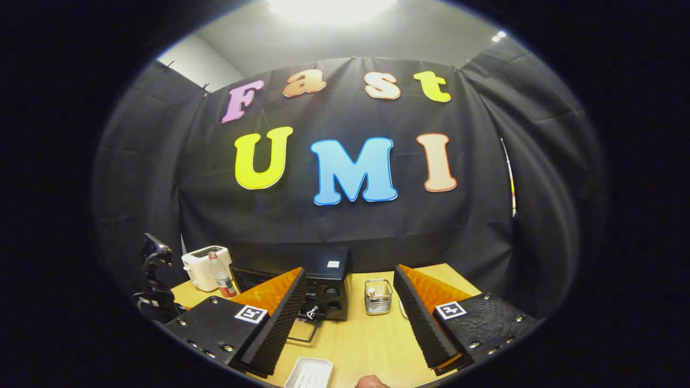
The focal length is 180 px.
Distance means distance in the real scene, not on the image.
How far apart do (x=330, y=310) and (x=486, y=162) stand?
0.91 metres

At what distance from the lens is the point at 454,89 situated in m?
0.64

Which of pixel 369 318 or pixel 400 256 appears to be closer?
pixel 369 318

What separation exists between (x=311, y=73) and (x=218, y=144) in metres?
0.67

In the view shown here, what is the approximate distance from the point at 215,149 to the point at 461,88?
1.44 m

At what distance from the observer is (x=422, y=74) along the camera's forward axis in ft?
2.14

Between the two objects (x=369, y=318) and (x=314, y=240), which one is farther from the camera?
(x=314, y=240)

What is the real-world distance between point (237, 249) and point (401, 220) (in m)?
0.79

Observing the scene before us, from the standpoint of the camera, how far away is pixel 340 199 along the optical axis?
2.172 feet

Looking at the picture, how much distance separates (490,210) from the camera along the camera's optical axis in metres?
0.60

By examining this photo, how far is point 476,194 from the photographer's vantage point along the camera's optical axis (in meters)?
0.62

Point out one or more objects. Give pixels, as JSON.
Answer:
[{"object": "empty white tray", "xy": [309, 373]}]

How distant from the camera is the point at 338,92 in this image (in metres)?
0.67

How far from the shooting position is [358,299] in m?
0.48

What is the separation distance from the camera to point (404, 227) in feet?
2.12

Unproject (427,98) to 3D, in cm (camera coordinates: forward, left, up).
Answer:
(64.6, -39.0, 54.4)

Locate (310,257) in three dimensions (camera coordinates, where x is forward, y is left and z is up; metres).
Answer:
(0.479, 0.109, -0.201)
